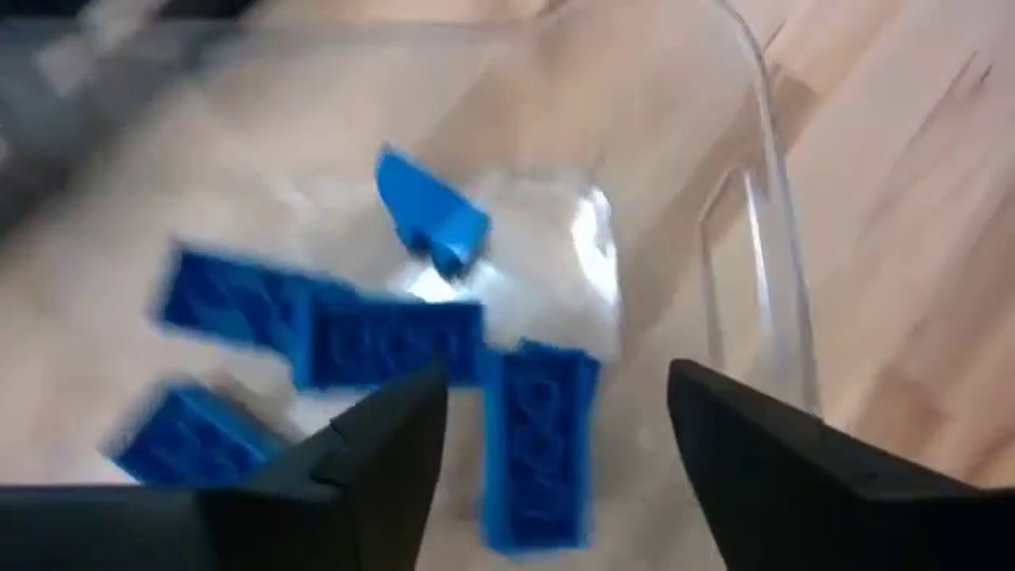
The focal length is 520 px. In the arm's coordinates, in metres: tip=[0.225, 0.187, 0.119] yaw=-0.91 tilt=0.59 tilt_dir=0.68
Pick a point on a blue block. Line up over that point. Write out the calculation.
Blue block: pixel (536, 378)
Going straight down, the gripper lands at: (546, 393)
Offset right in the picture ≈ -0.004 m
Offset up in the picture ≈ 0.005 m
Picture right, in the arm's axes = (cos(yaw), sin(yaw)) = (cos(-0.91), sin(-0.91)) = (0.614, -0.790)
Picture up, in the arm's axes = (-sin(yaw), cos(yaw)) = (0.790, 0.614)
Move = offset right × picture right + offset up × picture up = -0.004 × (0.614, -0.790) + 0.005 × (0.790, 0.614) = (0.001, 0.006) m
New position = tip + move = (0.225, 0.187) + (0.001, 0.006) = (0.226, 0.193) m
Length of the move = √(0.001² + 0.006²) = 0.006 m
Lined up before the move (within 0.02 m)? 0.006 < 0.02, so yes
